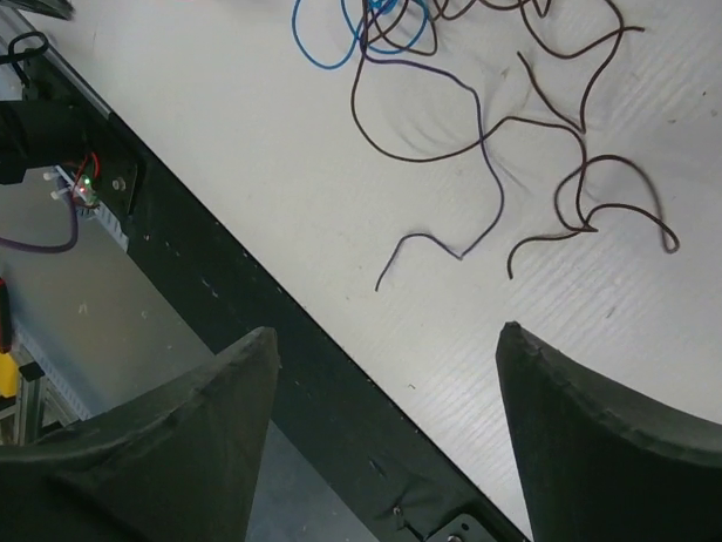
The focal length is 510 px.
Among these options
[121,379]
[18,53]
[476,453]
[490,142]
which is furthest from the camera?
[121,379]

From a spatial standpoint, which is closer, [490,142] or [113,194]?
[490,142]

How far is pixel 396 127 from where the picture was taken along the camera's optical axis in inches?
12.38

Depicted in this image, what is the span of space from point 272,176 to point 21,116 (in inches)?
10.20

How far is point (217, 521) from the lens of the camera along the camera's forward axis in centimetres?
9.8

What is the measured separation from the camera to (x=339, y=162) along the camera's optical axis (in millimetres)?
349

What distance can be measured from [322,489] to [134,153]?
0.366 metres

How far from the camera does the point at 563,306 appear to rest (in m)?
0.287

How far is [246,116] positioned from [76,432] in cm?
34.2

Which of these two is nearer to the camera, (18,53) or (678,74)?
(678,74)

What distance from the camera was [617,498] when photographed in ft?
0.228

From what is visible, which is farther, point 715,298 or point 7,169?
point 7,169

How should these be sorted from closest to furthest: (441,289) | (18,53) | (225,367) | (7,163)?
(225,367)
(441,289)
(7,163)
(18,53)

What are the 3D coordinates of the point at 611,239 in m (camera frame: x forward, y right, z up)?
(0.260, 0.133, 0.017)

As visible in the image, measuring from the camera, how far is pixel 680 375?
260 millimetres

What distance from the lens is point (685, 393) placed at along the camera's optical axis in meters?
0.261

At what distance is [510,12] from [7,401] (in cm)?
285.7

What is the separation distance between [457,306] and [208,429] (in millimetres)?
253

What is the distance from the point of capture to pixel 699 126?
22.2cm

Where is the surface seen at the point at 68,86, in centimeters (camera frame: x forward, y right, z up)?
(51.2, -28.9, 18.3)

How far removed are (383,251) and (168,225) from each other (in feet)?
0.802

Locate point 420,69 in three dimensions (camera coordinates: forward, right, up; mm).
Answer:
(293, 35, 118)

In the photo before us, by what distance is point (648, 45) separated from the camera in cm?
22.4
